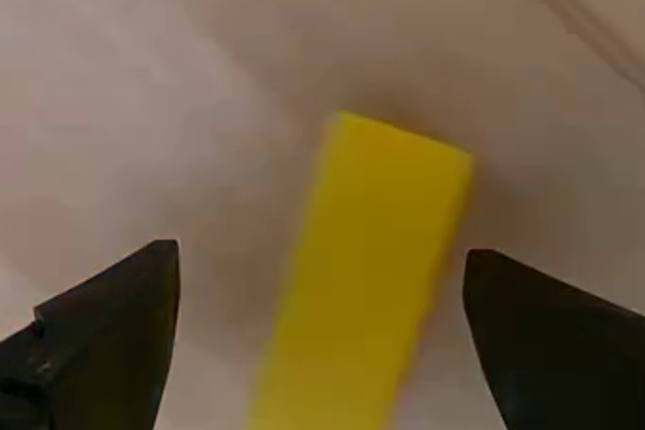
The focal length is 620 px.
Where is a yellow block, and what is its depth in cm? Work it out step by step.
Position in the image: (358, 299)
Opposite edges: (280, 305), (415, 346)
Apparent size = √((415 - 280)² + (346 - 305)²) = 141 px
Physical size ≈ 2.5 cm
Distance = focal length · physical size / apparent size = 620 · 2.5 / 141 = 11.0 cm
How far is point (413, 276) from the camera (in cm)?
10.7
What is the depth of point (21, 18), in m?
0.125
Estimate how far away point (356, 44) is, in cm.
11.6
